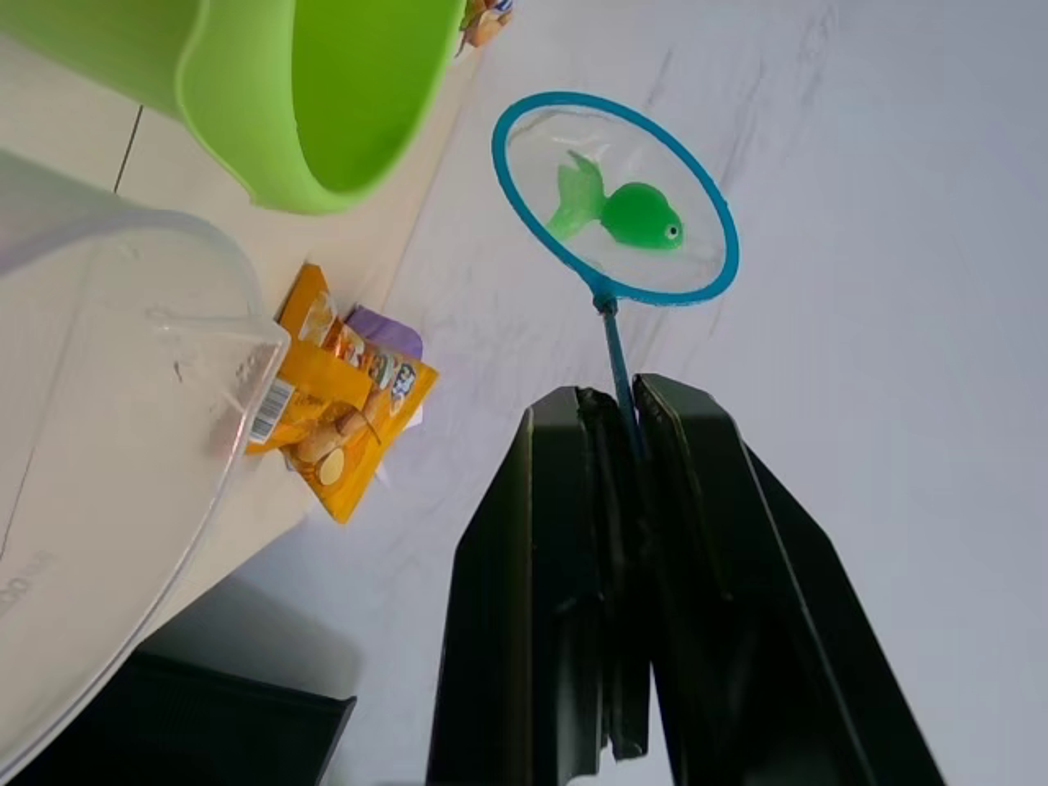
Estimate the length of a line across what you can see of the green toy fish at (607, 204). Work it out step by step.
Actual span ≈ 3.4 cm
Edges: (561, 194), (679, 221)
Span in the image = √((679 − 561)² + (221 − 194)²) = 121 px
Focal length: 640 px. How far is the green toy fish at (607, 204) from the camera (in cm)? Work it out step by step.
Depth = focal length × actual span ÷ span in the image = 640 × 3.4 ÷ 121 = 18.0 cm
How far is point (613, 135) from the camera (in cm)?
18.9
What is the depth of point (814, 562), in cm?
6.4
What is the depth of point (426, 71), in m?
0.199
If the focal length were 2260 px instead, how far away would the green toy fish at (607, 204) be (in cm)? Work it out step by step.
Depth = focal length × actual span ÷ span in the image = 2260 × 3.4 ÷ 121 = 63.5 cm
